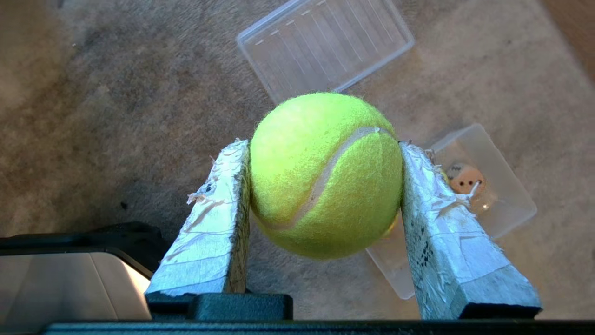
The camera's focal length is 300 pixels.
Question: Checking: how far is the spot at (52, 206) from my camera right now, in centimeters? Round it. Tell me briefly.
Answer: It's 58 cm away.

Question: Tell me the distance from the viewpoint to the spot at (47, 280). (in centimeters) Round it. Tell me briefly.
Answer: 32 cm or so.

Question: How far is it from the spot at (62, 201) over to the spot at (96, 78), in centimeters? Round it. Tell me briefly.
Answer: Roughly 25 cm.

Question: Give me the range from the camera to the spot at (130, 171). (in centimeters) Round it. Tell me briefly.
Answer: The depth is 57 cm.

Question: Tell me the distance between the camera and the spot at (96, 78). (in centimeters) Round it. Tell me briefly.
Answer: 56 cm or so.

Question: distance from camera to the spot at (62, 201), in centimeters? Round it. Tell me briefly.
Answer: Its depth is about 58 cm.

